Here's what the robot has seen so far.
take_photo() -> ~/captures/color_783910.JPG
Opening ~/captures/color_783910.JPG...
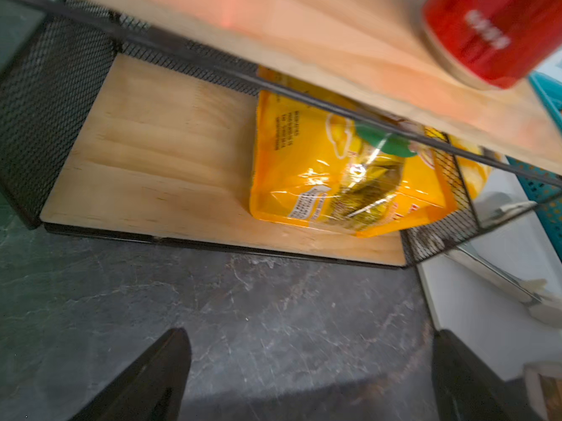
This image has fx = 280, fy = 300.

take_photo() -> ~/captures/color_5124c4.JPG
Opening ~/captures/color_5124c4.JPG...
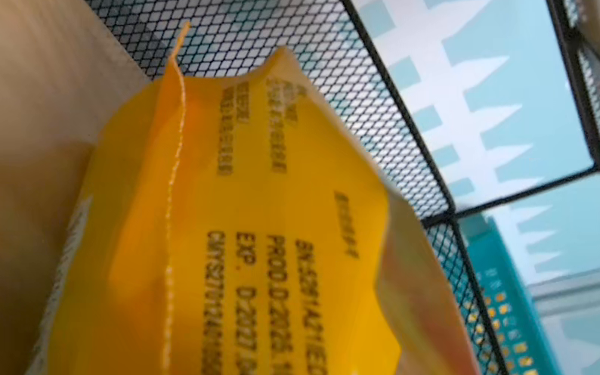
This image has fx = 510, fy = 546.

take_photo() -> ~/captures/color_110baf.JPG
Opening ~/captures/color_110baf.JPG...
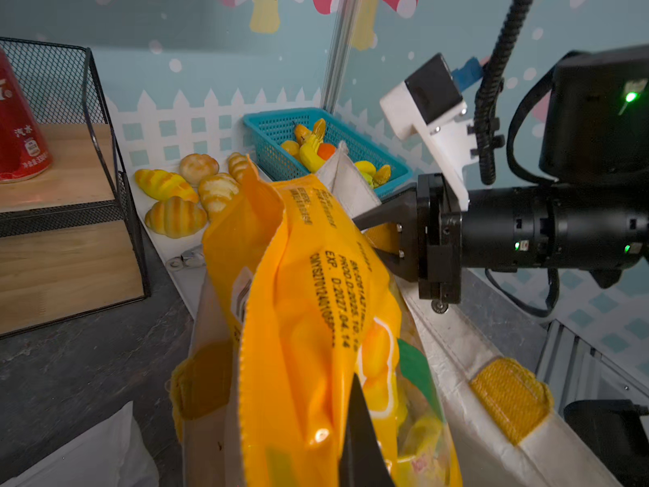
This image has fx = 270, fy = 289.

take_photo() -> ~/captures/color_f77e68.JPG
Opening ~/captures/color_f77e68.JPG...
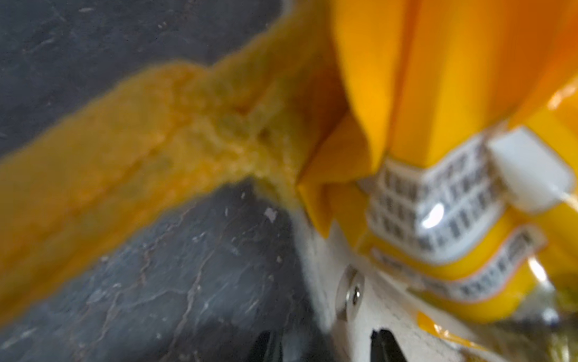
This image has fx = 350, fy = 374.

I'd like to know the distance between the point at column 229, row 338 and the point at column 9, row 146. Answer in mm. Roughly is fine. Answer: approx 79 millimeters
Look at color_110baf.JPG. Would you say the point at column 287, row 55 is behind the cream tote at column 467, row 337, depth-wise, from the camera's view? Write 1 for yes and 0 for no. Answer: 1
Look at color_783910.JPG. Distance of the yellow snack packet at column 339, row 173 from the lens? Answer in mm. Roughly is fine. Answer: Estimated at 210 millimeters.
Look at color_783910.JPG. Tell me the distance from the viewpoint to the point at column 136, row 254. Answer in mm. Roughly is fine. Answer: 210 millimeters or so.
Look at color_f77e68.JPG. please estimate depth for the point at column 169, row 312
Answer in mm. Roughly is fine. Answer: Somewhere near 105 millimeters.
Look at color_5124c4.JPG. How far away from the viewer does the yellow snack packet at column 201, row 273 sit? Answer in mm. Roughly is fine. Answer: I'd estimate 85 millimeters.
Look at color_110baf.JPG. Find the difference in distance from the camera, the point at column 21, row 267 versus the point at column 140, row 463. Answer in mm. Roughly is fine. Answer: It's 90 millimeters deeper.
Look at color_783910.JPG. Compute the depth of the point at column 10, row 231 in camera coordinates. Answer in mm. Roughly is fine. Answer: Estimated at 192 millimeters.
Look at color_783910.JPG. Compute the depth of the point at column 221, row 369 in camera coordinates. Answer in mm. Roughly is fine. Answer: I'd say 200 millimeters.
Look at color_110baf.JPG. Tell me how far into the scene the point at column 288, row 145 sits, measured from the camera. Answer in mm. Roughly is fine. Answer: Looks like 685 millimeters.
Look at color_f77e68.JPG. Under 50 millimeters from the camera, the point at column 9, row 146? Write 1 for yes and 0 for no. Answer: 0
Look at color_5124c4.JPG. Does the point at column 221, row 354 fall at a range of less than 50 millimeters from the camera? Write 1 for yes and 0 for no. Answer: 0
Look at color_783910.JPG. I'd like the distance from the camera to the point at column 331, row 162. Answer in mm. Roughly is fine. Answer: Roughly 205 millimeters.
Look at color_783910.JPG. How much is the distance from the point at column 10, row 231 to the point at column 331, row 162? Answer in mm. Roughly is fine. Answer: I get 208 millimeters.
